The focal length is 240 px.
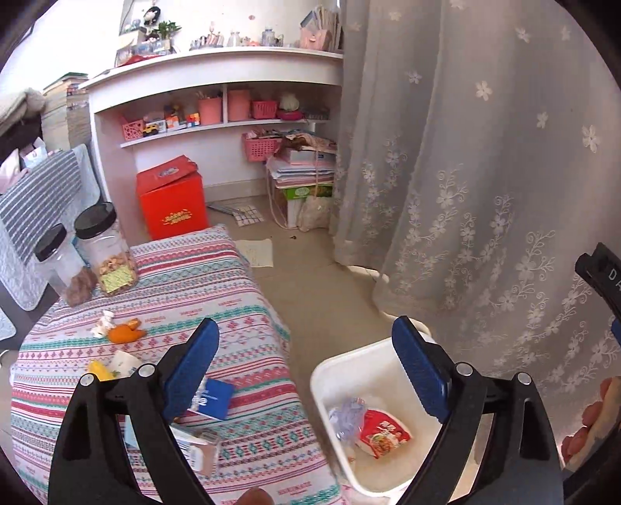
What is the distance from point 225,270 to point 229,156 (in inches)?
35.60

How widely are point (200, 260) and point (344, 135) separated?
59.4 cm

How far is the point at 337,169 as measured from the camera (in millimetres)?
814

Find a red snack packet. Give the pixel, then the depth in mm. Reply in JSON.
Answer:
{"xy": [384, 433], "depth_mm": 367}

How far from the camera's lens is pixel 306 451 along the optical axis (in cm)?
22.1

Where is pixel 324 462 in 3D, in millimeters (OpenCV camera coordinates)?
(23, 253, 213)

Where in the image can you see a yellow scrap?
(99, 371)

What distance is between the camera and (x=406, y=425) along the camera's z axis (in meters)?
0.38

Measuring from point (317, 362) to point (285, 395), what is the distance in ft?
1.10

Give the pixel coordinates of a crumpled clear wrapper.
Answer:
(346, 420)

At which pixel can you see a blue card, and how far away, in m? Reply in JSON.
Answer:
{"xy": [214, 400], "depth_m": 0.248}

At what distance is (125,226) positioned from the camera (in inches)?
30.71

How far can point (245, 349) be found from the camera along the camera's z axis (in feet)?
1.09

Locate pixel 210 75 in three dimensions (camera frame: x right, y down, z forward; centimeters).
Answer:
(-29.6, -56.4, 54.2)

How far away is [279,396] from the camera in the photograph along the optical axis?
280 mm

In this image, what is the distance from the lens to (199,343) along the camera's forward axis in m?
0.09

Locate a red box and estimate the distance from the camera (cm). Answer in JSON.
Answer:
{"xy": [173, 200], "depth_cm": 78.2}

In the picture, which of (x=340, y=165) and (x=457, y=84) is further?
(x=340, y=165)

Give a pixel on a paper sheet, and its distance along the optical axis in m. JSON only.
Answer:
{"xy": [258, 253], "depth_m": 0.927}

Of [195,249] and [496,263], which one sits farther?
[195,249]

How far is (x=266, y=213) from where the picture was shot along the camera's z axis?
3.816 feet

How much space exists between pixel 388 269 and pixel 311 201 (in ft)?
1.52

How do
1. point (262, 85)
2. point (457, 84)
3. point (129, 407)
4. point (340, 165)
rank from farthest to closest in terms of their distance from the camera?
1. point (262, 85)
2. point (340, 165)
3. point (457, 84)
4. point (129, 407)
